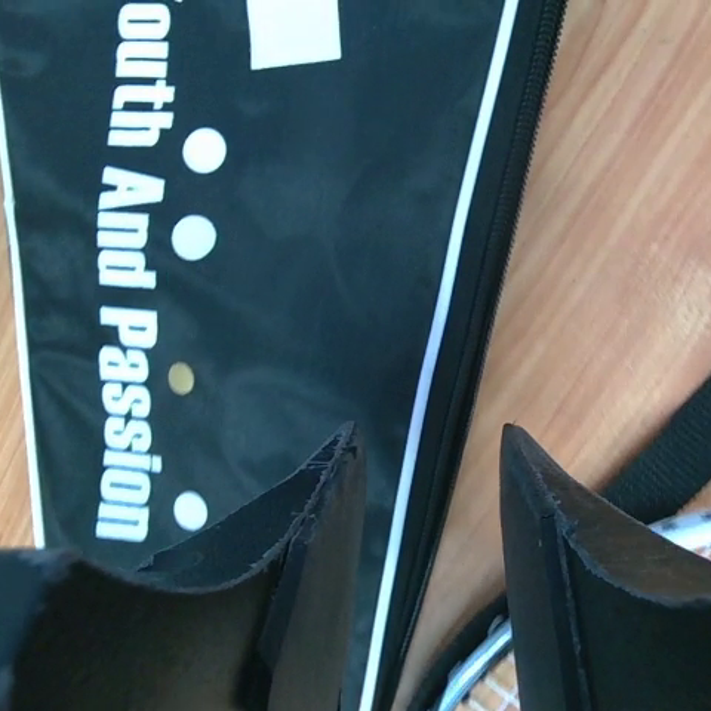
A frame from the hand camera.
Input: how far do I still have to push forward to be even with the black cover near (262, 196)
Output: Still 6.1 cm.
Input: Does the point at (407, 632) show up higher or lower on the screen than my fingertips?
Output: The point at (407, 632) is lower in the image.
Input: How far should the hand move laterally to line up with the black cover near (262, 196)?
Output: Probably 4.6 cm left.
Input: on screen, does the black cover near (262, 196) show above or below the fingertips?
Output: In the image, the black cover near (262, 196) is above the fingertips.
